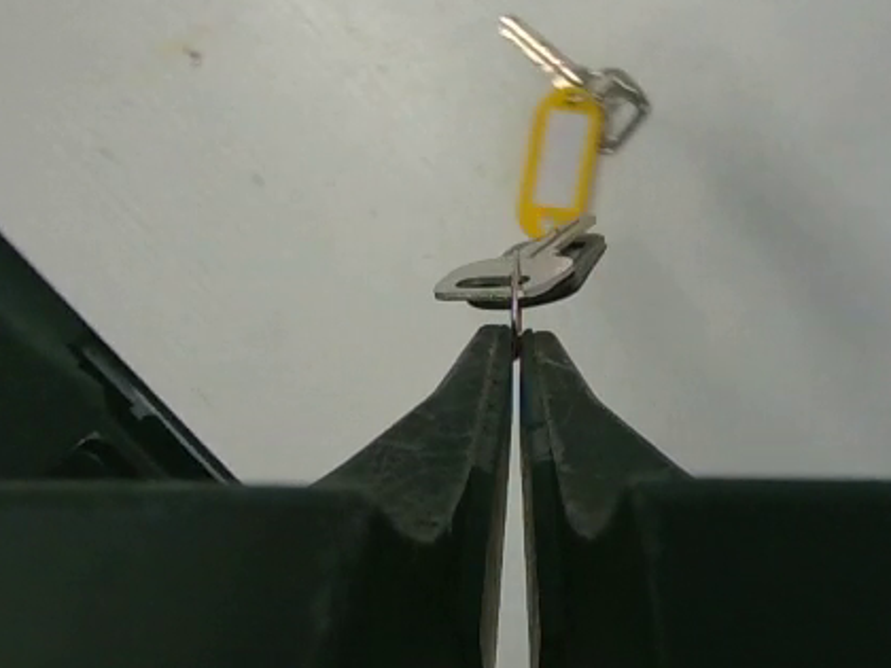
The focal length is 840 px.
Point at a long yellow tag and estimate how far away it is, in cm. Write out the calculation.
Location: (567, 124)
Endpoints: (527, 158), (594, 169)
Apparent span = sqrt((594 - 527)^2 + (169 - 158)^2) = 68 px
Real span ≈ 2.1 cm
Depth = focal length * real span / apparent span = 840 * 2.1 / 68 = 25.9 cm
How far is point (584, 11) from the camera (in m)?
0.254
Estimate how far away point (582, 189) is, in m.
0.261
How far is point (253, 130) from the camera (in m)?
0.281
